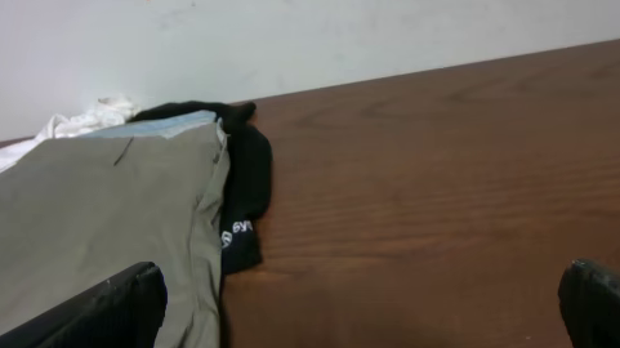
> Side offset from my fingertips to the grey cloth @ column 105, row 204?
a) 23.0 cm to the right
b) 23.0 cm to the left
b
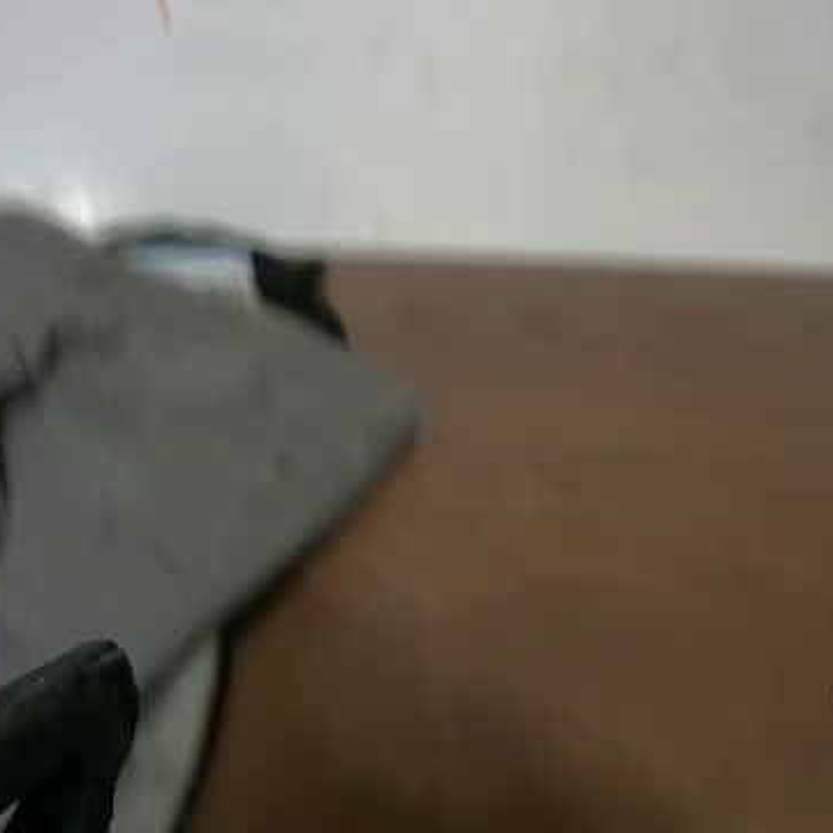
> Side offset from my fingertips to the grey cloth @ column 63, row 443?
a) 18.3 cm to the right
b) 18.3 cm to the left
b
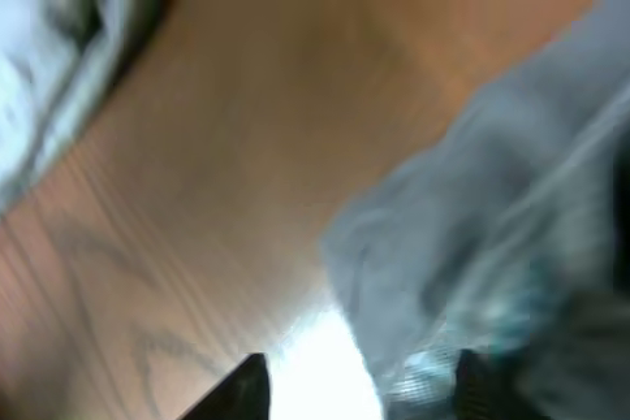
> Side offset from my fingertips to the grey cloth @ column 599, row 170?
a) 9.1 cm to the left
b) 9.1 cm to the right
b
